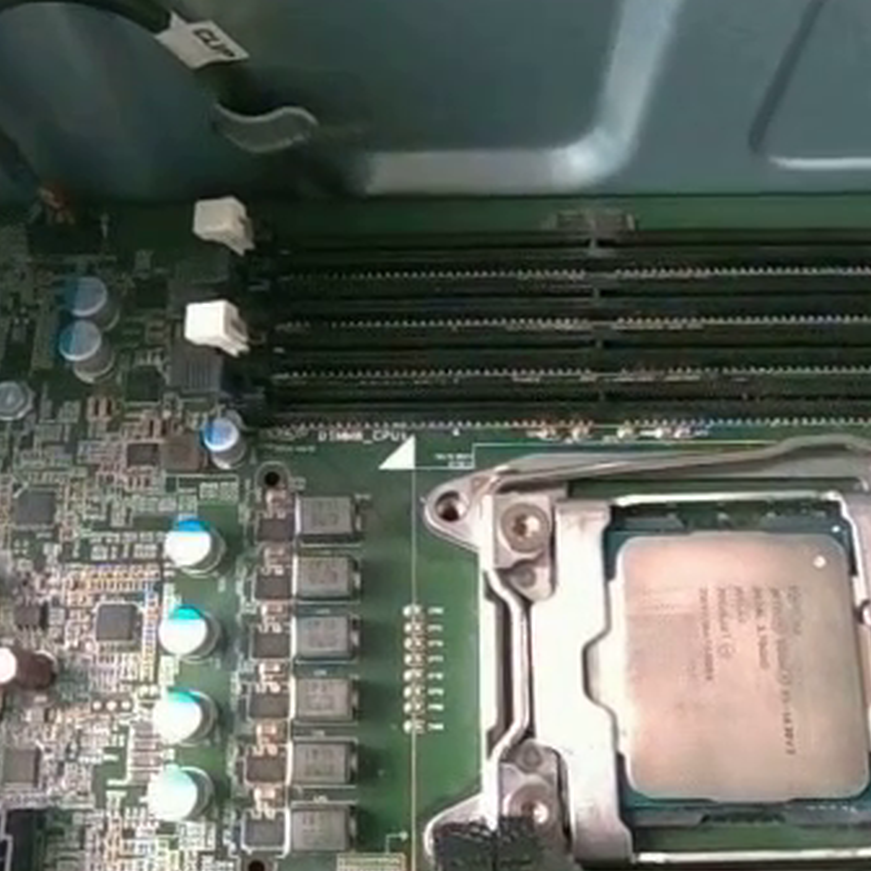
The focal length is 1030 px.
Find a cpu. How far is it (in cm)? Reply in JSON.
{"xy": [745, 672], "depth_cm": 16.6}
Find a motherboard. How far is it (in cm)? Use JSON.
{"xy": [379, 696], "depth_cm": 17.4}
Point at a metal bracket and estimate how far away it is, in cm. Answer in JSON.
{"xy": [545, 696], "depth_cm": 16.8}
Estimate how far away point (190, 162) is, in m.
0.191
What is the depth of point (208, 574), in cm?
18.1
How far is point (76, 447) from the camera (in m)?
0.189
